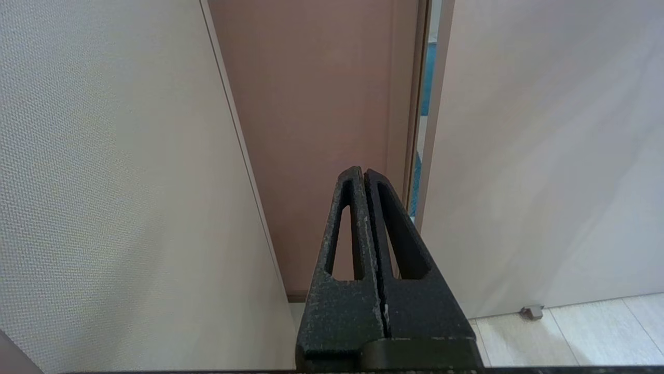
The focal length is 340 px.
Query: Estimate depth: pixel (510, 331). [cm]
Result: 92.2cm.
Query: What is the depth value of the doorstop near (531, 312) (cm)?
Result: 93.4cm.
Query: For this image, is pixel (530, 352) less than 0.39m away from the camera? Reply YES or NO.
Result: NO.
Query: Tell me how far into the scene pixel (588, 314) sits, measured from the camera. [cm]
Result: 93.1cm.
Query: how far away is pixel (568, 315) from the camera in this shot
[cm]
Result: 93.5cm.
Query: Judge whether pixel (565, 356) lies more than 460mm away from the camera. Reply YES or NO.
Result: YES.
